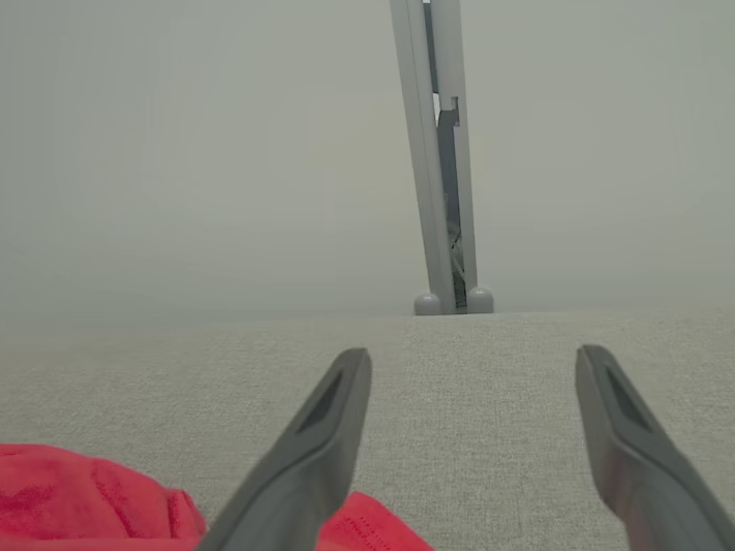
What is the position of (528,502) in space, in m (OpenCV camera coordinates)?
(0.080, 0.115, 0.239)

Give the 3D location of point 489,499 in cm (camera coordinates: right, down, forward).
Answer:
(6.1, 11.5, 24.6)

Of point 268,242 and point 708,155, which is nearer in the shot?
point 708,155

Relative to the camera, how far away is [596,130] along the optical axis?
0.603 metres

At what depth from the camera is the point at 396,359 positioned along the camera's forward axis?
0.383 m

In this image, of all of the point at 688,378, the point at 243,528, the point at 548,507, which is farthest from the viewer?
the point at 688,378

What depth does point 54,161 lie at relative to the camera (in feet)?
2.499

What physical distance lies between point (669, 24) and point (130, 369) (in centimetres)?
63.9

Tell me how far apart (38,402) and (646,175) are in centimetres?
66.3

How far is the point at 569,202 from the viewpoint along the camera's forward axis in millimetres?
650

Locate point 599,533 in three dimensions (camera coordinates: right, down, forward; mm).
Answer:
(107, 122, 215)

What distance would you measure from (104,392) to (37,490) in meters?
0.148

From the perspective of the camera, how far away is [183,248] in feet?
2.577

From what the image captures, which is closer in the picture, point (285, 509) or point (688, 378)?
point (285, 509)

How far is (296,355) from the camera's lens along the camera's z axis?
415 millimetres

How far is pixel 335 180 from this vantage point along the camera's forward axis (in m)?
0.700

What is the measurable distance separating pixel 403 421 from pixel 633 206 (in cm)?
49.1

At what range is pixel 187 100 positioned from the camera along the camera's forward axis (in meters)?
0.691

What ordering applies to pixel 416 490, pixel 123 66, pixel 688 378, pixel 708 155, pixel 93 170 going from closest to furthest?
pixel 416 490 < pixel 688 378 < pixel 708 155 < pixel 123 66 < pixel 93 170

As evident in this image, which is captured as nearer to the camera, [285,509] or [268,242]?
[285,509]

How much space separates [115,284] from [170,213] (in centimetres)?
15.9

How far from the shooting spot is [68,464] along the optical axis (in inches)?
10.69

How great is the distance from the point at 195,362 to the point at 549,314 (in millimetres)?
291
